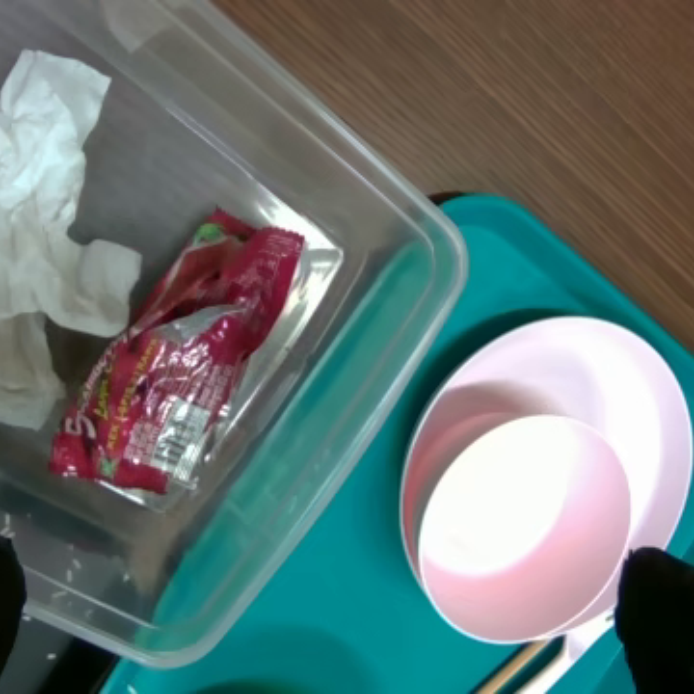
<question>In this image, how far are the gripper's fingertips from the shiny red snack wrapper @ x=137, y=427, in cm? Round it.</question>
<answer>I'd put it at 17 centimeters.</answer>
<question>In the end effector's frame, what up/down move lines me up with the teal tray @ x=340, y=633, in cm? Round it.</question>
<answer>The up/down move of the end effector in its own frame that lines it up with the teal tray @ x=340, y=633 is 22 centimeters down.</answer>
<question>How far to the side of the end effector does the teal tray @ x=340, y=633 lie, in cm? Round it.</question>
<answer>Estimate: 1 centimeter to the right.</answer>
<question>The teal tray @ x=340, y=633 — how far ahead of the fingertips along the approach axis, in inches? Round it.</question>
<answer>Around 7 inches forward.</answer>
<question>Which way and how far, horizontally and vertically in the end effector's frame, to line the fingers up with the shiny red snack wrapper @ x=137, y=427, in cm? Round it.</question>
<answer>The gripper should go 7 centimeters left and 7 centimeters down.</answer>
